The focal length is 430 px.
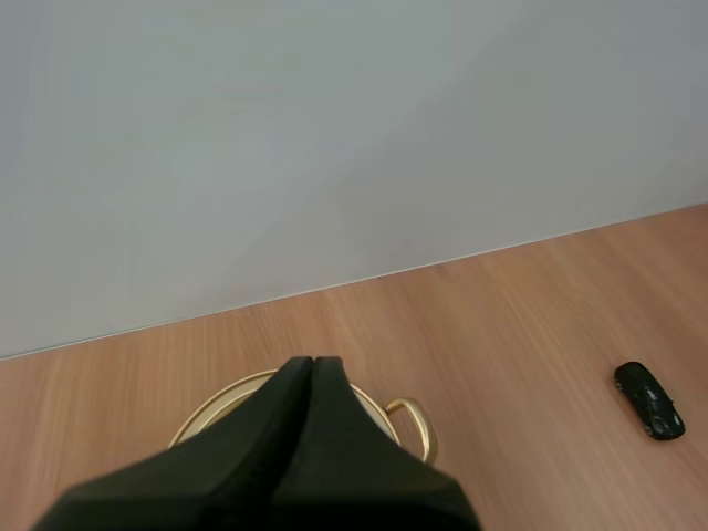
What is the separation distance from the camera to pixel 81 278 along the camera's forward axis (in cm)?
37.0

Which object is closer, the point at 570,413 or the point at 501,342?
the point at 570,413

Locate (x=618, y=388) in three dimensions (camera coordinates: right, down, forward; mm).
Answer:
(234, 113, 387)

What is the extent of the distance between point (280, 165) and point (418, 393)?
0.23m

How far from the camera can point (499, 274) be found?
0.48 meters

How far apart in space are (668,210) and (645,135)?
0.17 metres

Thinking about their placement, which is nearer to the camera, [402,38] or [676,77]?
[402,38]

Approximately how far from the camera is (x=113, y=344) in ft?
1.41

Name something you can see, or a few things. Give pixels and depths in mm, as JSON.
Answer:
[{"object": "car", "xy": [649, 402], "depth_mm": 361}]

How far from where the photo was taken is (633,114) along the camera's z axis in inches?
15.71

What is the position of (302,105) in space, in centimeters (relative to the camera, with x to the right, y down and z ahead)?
(-4.2, -11.3, 30.5)

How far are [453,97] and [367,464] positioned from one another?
32.2 cm

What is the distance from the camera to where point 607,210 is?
505mm

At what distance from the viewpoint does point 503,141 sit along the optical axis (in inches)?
14.98

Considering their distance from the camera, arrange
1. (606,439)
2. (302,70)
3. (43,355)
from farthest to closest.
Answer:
1. (43,355)
2. (606,439)
3. (302,70)

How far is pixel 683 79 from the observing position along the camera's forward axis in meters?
0.38

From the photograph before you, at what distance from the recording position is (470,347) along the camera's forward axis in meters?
0.42

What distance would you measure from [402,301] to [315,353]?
0.349 feet
